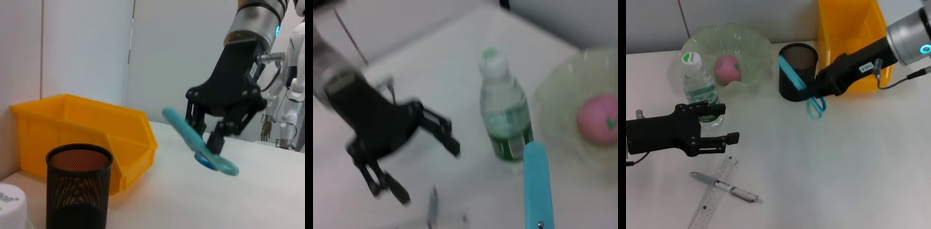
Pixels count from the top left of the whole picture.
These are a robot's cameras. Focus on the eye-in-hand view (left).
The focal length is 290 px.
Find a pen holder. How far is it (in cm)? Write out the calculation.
Location: (78, 191)
Opposite edges: (46, 186), (109, 186)
Size in pixels = 109 - 46 = 63 px
Physical size ~ 7.5 cm
Depth = focal length * physical size / size in pixels = 290 * 7.5 / 63 = 34.5 cm
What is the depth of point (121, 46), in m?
0.822
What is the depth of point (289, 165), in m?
0.685
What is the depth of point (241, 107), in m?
0.340
